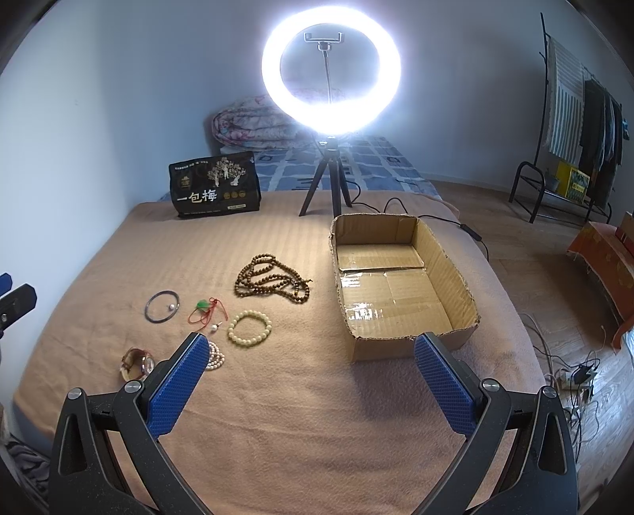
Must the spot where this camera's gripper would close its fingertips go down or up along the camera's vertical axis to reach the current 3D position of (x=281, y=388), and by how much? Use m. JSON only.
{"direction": "down", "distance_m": 0.111}

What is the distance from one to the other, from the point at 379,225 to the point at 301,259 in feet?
0.52

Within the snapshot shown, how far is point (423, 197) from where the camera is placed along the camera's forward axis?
2.139ft

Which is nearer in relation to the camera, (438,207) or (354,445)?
(354,445)

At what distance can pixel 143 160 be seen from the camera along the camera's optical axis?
663mm

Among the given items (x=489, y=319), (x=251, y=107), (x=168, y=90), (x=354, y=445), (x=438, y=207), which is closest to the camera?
(x=354, y=445)

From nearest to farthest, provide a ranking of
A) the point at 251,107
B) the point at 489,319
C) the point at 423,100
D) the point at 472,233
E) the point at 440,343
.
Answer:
the point at 440,343
the point at 489,319
the point at 472,233
the point at 251,107
the point at 423,100

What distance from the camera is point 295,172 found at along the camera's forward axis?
859 mm

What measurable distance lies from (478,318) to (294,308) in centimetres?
25.3

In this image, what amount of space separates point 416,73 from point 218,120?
1.33 meters

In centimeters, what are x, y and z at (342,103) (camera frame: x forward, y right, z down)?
(38.7, 5.8, -30.1)

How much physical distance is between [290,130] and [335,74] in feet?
2.70

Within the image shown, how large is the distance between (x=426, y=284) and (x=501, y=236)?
3.722 ft

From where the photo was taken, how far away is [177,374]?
7.4 centimetres

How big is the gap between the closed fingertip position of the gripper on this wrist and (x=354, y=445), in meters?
0.18

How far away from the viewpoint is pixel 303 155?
104.6 centimetres

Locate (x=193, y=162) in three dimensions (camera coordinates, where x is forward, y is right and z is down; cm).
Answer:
(52.4, -29.8, -25.3)

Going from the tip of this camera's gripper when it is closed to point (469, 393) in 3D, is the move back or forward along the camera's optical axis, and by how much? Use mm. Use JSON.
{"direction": "back", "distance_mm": 70}

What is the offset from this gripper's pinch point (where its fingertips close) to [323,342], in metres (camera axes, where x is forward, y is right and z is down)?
(0.178, 0.014, 0.068)

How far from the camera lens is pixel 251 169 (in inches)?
21.67

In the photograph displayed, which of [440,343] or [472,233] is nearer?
[440,343]

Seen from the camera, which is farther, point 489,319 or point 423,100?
point 423,100

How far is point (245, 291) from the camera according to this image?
38.4 cm

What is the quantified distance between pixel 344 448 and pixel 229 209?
0.56m

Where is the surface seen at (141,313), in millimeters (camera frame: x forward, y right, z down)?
(344, -298, 87)

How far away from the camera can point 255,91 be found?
1.19 metres

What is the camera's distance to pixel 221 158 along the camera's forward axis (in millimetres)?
525
